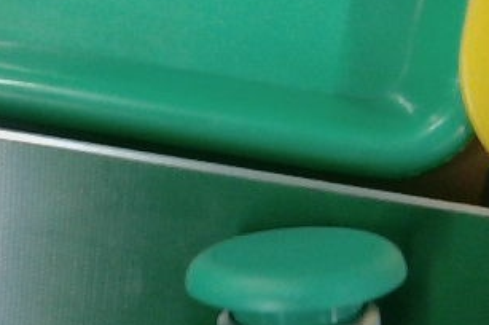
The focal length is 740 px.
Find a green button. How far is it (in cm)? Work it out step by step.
Pixel: (289, 282)
Edges: (187, 282), (400, 282)
Size in the image = 400 − 187 = 213 px
Actual size ≈ 4.1 cm
Depth = focal length × actual size / size in the image = 740 × 4.1 / 213 = 14.2 cm
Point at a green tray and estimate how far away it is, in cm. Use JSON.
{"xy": [254, 11], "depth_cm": 21.2}
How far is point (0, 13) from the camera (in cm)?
21.5
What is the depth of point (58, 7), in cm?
21.4
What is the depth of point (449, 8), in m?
0.19
